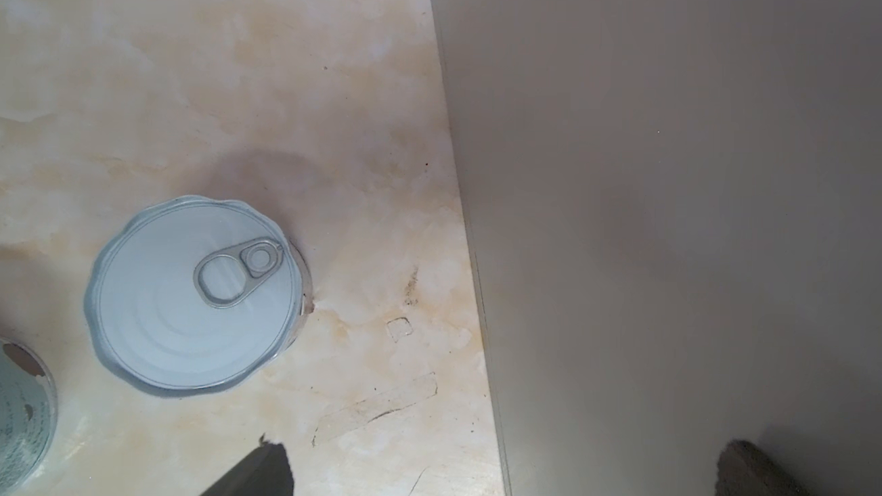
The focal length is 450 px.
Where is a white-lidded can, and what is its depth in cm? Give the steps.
Pixel: (201, 279)
Edge pixels: (136, 215), (247, 375)
Apparent size = sqrt((247 - 136)^2 + (375 - 215)^2) = 195 px
Physical size: about 7.2 cm
Distance = focal length * physical size / apparent size = 450 * 7.2 / 195 = 16.6 cm
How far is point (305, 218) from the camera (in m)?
0.25
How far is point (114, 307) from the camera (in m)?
0.17
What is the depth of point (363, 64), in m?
0.28
